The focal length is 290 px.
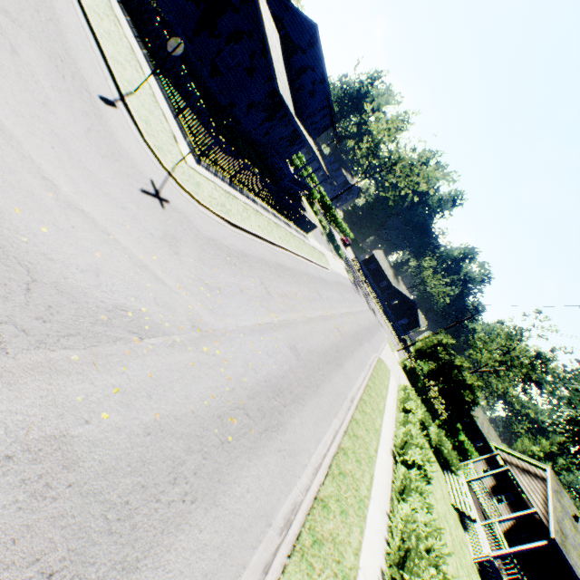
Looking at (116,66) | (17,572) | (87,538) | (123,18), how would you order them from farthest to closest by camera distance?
(123,18)
(116,66)
(87,538)
(17,572)

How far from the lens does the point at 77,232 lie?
201 inches

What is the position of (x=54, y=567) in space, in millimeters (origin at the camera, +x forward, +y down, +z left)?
(2840, 2720, 2303)

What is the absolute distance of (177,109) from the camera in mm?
13086

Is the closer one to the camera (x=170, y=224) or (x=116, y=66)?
(x=170, y=224)

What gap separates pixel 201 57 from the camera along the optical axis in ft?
64.0

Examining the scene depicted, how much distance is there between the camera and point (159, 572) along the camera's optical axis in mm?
3564

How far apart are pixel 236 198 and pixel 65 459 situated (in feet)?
40.2

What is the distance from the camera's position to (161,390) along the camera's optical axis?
491 cm

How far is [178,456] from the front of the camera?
4.55m

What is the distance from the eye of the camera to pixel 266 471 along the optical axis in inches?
240

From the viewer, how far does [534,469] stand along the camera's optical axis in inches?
826

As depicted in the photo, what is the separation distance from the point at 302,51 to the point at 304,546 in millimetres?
34494

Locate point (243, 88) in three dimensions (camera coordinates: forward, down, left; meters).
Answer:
(19.50, -13.56, 3.14)

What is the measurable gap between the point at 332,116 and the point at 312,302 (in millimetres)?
24975

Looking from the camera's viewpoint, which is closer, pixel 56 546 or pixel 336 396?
pixel 56 546

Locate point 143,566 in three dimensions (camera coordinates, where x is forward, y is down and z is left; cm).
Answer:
(345, 329, 174)

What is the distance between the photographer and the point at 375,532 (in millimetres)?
8523

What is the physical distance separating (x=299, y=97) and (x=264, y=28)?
34.8 feet

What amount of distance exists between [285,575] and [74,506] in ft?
12.7

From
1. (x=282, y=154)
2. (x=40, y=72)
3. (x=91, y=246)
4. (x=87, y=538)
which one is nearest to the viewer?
(x=87, y=538)

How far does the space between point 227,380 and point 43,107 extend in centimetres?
687

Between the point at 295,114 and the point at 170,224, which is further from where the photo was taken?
the point at 295,114
